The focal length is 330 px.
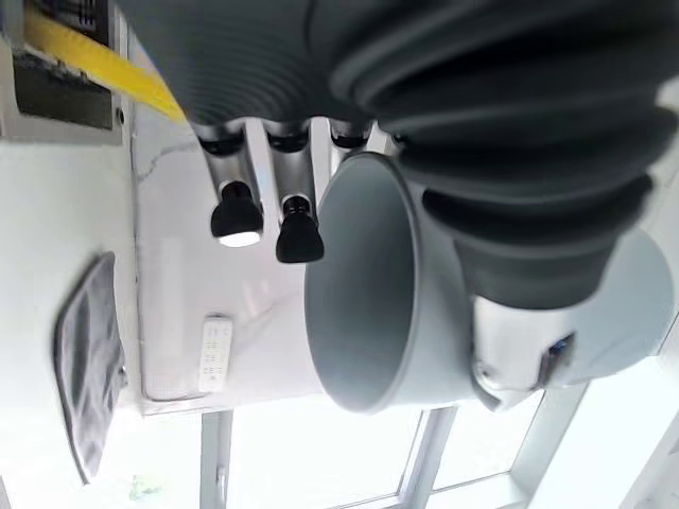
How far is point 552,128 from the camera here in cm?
5.3

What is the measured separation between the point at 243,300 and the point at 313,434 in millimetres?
537

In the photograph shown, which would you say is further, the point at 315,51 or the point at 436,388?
the point at 436,388

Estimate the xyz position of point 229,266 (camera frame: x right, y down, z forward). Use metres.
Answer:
(-0.278, -0.022, 0.788)

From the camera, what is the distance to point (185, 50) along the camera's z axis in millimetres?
64

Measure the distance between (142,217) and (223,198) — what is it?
68.3cm

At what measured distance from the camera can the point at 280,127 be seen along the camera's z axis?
0.102 metres

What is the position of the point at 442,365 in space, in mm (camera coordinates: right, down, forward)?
(31, 29, 106)

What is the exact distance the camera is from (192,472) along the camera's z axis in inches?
37.90

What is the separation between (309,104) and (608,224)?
0.072 metres

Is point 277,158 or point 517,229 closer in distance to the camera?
point 517,229

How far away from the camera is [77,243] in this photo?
478 mm

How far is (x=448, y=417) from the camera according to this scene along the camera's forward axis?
112.1 cm

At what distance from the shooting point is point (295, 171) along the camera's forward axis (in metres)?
0.127

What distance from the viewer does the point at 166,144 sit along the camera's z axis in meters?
0.661

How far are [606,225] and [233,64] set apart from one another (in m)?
0.083

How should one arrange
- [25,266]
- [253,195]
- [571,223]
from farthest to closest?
[25,266], [253,195], [571,223]

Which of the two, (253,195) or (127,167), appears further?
(127,167)

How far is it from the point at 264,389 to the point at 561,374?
0.928m

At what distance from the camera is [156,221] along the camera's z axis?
699mm

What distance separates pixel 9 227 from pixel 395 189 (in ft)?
1.217

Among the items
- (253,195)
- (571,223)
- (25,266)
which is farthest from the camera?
(25,266)

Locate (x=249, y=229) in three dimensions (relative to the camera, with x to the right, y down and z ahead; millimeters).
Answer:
(-35, -17, 121)
